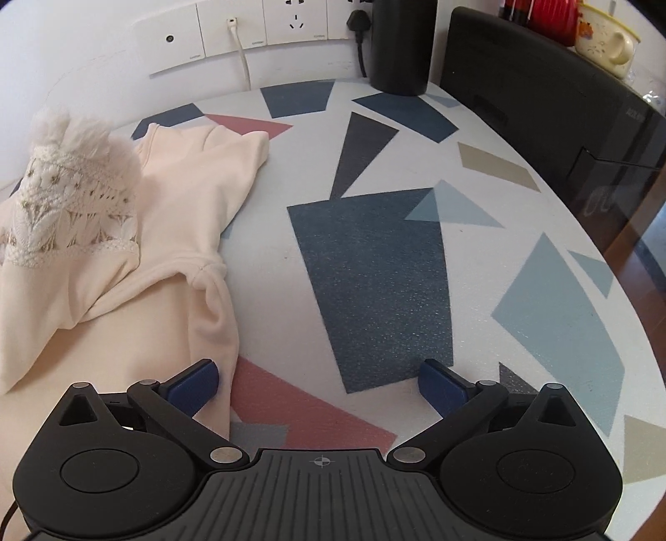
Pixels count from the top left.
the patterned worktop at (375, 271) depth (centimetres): 18.8
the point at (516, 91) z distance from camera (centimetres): 25.3
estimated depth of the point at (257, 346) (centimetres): 16.4
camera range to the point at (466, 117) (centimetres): 31.4
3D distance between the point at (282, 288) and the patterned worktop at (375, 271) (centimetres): 5.7
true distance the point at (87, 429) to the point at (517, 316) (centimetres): 21.3
